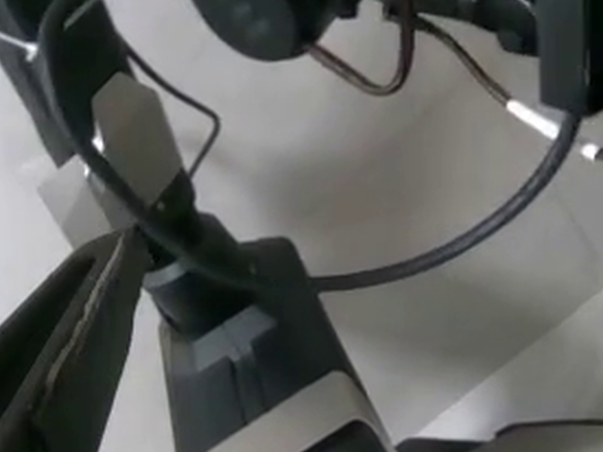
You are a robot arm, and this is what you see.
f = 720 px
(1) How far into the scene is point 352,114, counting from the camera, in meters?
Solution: around 0.758 m
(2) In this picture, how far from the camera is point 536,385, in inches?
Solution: around 36.0 in
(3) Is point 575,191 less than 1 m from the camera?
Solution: yes
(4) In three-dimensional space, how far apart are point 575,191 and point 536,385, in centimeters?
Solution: around 26.3 cm
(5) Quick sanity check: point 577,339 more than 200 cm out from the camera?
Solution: no
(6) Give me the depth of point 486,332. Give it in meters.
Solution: around 0.952 m
